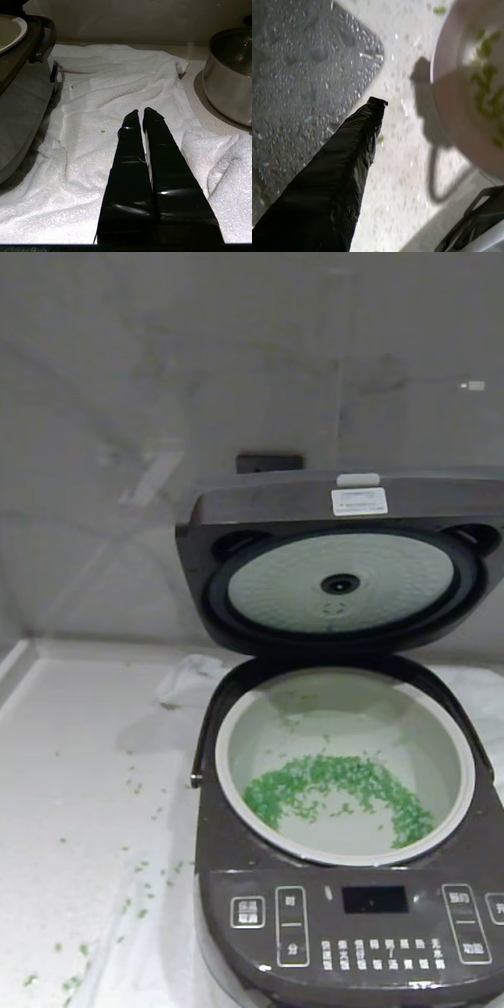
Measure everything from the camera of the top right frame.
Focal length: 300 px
**Please give distance of the spot at [419, 239] from the spot at [405, 51]. I need it in millimeters.**
145 mm.

**Please give distance of the spot at [369, 220] from the spot at [471, 53]. I need it in millimeters.**
152 mm.

**Please give distance of the spot at [444, 186] from the spot at [489, 142]. I need it in millimeters.**
54 mm.

**Can you tell how much farther the camera is from the spot at [419, 239] than from the spot at [471, 53]? I need it in millimeters.**
58 mm.

